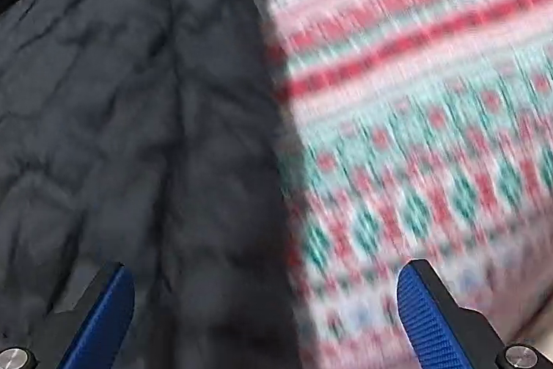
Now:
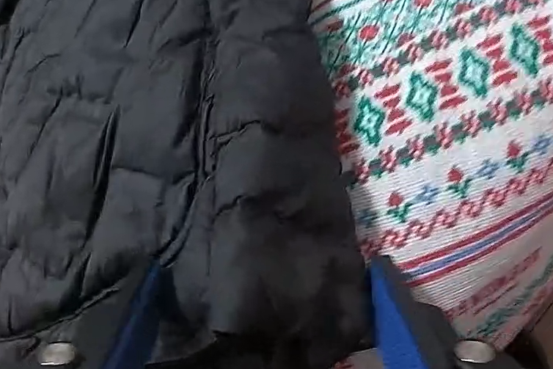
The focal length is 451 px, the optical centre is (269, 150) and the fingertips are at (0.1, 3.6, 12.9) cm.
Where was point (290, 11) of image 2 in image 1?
[258, 138]
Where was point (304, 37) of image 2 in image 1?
[269, 171]
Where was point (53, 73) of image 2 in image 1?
[24, 141]
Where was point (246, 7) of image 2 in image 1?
[219, 126]
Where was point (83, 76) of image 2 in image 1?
[53, 157]
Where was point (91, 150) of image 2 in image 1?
[58, 240]
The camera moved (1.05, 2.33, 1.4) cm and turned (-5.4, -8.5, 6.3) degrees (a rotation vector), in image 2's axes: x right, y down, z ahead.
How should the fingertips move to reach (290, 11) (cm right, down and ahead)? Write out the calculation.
Same point in image 1: (258, 138)
Lens distortion: small
Without the rotation = (258, 138) rotated by (5.4, 8.5, -6.3) degrees = (322, 93)
Parallax in y = 93 - 11 = 82 px
Pixels from centre = 93 - 150 = -57 px
Depth = (focal length * move down - pixels from centre * move ahead) / parallax = (451 * 2.33 - (-57) * 1.4) / 82 = (1050.83 - (-79.8)) / 82 = 1130.63 / 82 = 13.8 cm
Right of the camera: about 0.7 cm
Down from the camera: about -4.4 cm
From the fingertips = (right, down, depth) - fingertips = (0.7, -4.4, 13.8) - (0.1, 3.6, 12.9) = (0.6, -8.0, 0.9) cm
If I closed now, would that point be between the fingertips? no
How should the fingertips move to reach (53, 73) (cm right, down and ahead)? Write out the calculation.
Same point in image 1: (24, 141)
Lens distortion: too large to triangulate
Depth by eye: about 20.8 cm
Right of the camera: about -11.0 cm
Down from the camera: about -3.9 cm
From the fingertips = (right, down, depth) - fingertips = (-11.0, -3.9, 20.8) - (0.1, 3.6, 12.9) = (-11.1, -7.5, 7.9) cm
If I closed now, would that point be between the fingertips? no
